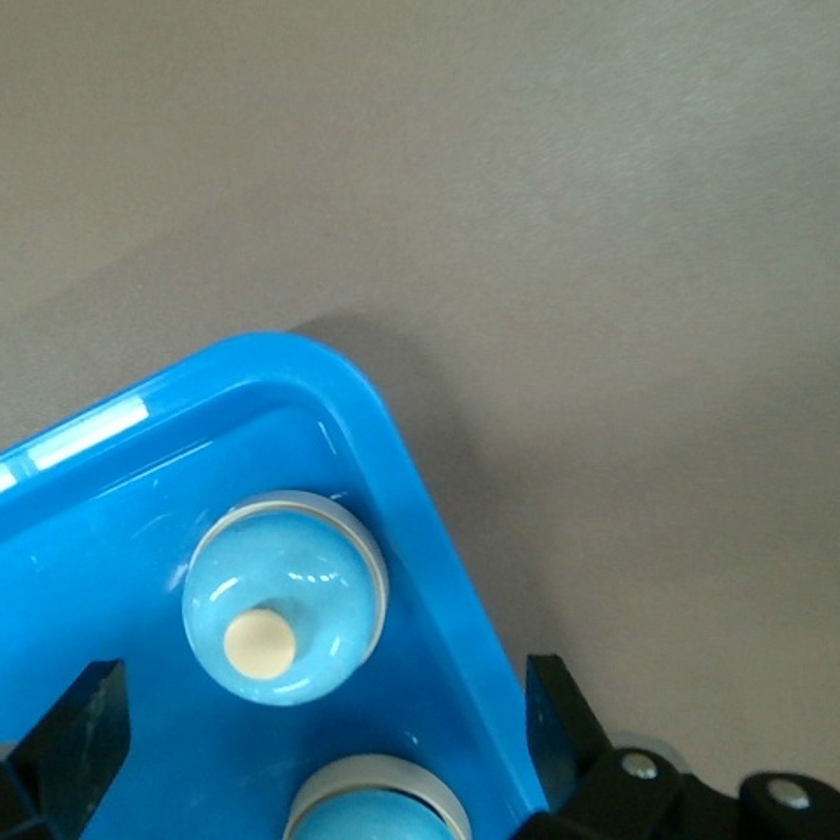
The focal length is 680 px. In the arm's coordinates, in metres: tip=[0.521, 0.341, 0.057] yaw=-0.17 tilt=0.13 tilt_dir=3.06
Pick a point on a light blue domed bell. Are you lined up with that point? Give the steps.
Light blue domed bell: at (284, 597)
Spot straight below the gripper: (345, 620)
Gap right in the image ≈ -0.016 m
Gap up in the image ≈ 0.008 m
Image right, in the arm's axes = (cos(yaw), sin(yaw)) = (cos(-0.17), sin(-0.17)) = (0.986, -0.169)
Image up, in the arm's axes = (-sin(yaw), cos(yaw)) = (0.169, 0.986)
Move = gap right × image right + gap up × image up = -0.016 × (0.986, -0.169) + 0.008 × (0.169, 0.986) = (-0.014, 0.011) m
Goal = tip + move = (0.521, 0.341) + (-0.014, 0.011) = (0.507, 0.352) m
Distance to move = √((-0.014)² + 0.011²) = 0.018 m
Lined up (within 0.02 m)? 0.018 < 0.02, so yes
